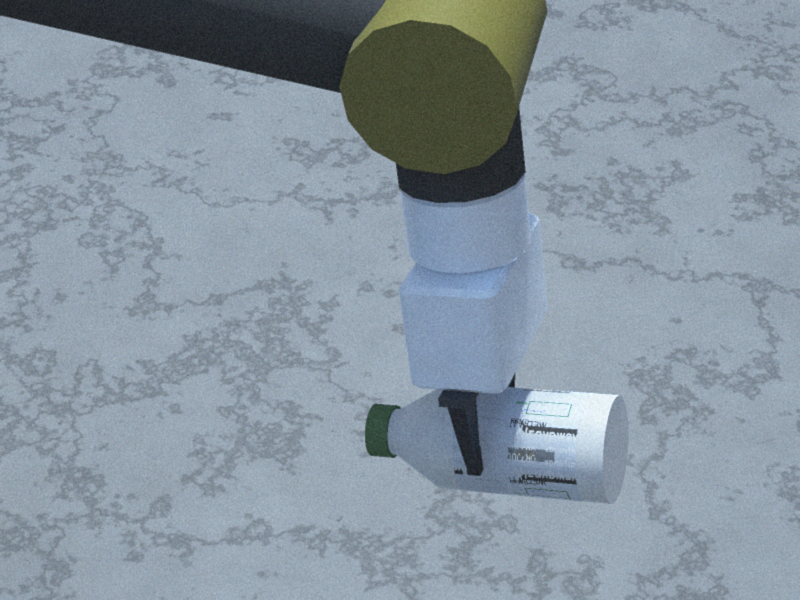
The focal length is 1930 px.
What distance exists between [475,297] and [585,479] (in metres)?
0.128

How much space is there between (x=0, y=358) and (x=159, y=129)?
1.010 ft

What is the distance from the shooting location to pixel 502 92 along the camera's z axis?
921 mm

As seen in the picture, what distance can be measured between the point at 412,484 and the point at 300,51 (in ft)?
1.481

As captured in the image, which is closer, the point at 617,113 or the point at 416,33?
the point at 416,33

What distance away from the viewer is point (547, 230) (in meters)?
1.539

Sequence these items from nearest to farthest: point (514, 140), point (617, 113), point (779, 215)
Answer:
point (514, 140) → point (779, 215) → point (617, 113)

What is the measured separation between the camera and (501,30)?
92.5cm

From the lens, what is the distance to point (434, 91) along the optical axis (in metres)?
0.929

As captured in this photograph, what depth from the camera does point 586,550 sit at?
127.3 centimetres

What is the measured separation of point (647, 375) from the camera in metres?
1.409

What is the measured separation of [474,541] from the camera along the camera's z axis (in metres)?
1.276

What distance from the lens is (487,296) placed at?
38.55 inches

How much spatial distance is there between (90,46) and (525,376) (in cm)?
56.3

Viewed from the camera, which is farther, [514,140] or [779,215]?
[779,215]

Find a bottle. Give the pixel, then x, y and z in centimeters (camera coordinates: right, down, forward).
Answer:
(514, 443), at (6.2, 7.8, 104.5)

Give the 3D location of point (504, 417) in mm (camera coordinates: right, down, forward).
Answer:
(57, 64, 1051)

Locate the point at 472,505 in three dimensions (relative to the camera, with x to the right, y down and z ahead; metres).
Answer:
(0.049, 0.138, 1.301)
